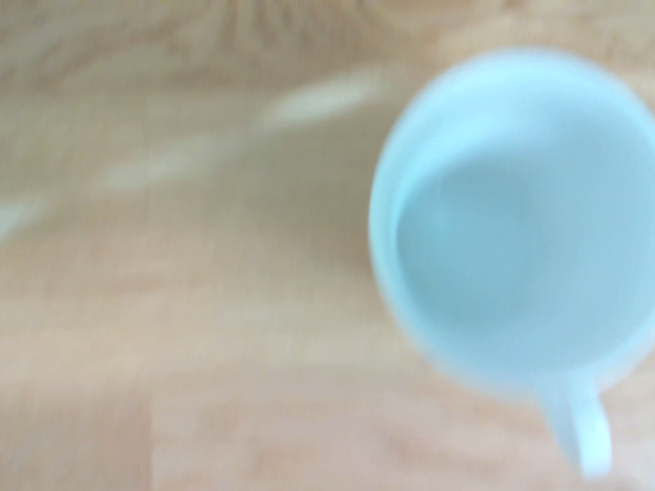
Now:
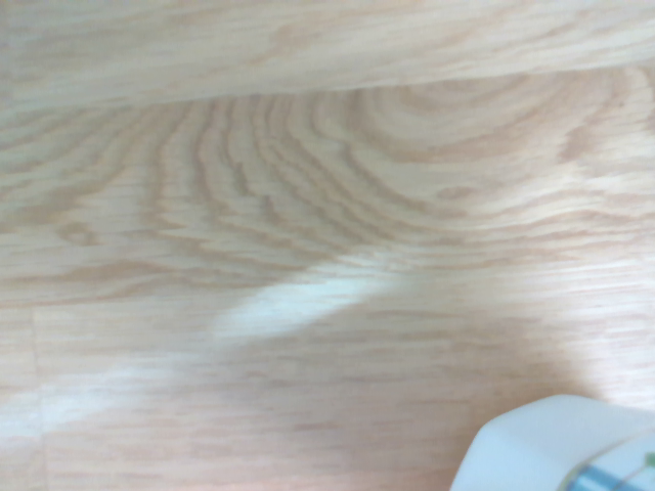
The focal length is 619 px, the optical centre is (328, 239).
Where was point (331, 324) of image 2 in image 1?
[344, 115]
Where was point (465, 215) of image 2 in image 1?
[438, 42]
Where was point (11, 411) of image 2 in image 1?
[129, 165]
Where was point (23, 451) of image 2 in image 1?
[135, 192]
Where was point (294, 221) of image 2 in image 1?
[321, 44]
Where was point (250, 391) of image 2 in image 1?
[288, 158]
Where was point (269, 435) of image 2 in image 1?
[300, 188]
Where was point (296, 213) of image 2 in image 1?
[323, 38]
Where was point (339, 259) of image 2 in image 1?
[351, 71]
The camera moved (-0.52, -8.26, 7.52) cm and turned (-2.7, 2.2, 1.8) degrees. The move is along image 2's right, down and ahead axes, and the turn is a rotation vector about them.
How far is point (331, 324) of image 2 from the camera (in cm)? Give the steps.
Same point in image 1: (344, 115)
Lens distortion: small
With the camera's turn undone = (344, 115) rotated by (2.7, -2.2, -1.8) degrees = (316, 84)
Parallax in y = 84 - 324 = -240 px
Pixels from centre = 84 - 239 = -155 px
Depth = (focal length * move down - pixels from centre * move ahead) / parallax = (619 * (-8.26) - (-155) * 7.52) / (-240) = (-5112.94 - (-1165.6)) / (-240) = -3947.34 / (-240) = 16.4 cm
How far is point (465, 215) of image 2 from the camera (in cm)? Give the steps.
Same point in image 1: (438, 42)
Lens distortion: small
With the camera's turn undone = (438, 42) rotated by (2.7, -2.2, -1.8) degrees = (408, 8)
Parallax in y = 8 - 215 = -207 px
Pixels from centre = 8 - 239 = -231 px
Depth = (focal length * move down - pixels from centre * move ahead) / parallax = (619 * (-8.26) - (-231) * 7.52) / (-207) = (-5112.94 - (-1737.12)) / (-207) = -3375.82 / (-207) = 16.3 cm
